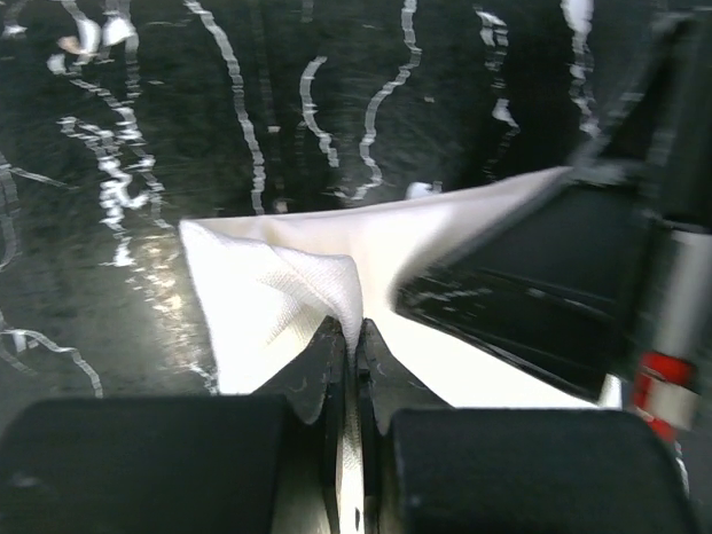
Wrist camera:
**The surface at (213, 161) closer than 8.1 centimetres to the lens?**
no

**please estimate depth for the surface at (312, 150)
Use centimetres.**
The surface at (312, 150) sits 17 centimetres from the camera.

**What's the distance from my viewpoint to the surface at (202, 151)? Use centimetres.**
Seen from the camera, the surface at (202, 151) lies at a depth of 17 centimetres.

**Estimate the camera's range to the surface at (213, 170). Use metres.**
Along the camera's viewing axis, the surface at (213, 170) is 0.17 metres out.

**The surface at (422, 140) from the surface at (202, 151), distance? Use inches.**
The distance from the surface at (422, 140) to the surface at (202, 151) is 3 inches.

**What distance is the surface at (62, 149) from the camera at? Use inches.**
The surface at (62, 149) appears at a camera distance of 6 inches.

